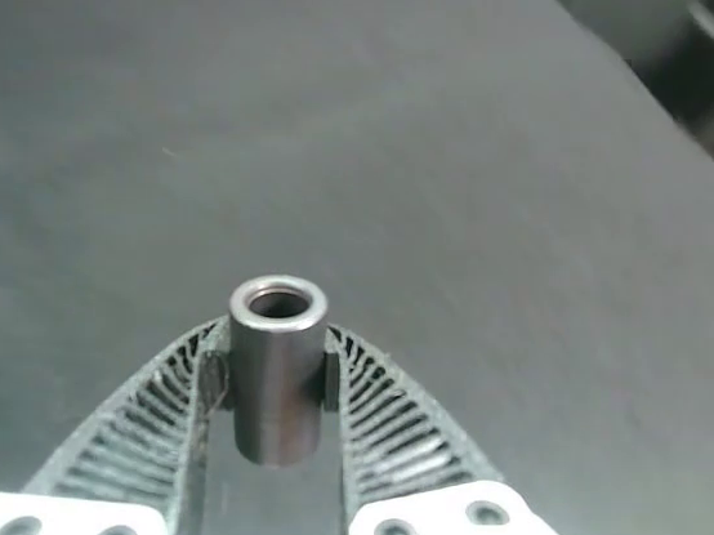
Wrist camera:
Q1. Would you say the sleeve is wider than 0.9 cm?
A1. Yes.

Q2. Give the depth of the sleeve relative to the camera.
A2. Somewhere near 11.3 cm.

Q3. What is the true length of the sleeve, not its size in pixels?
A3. Around 4.3 cm long.

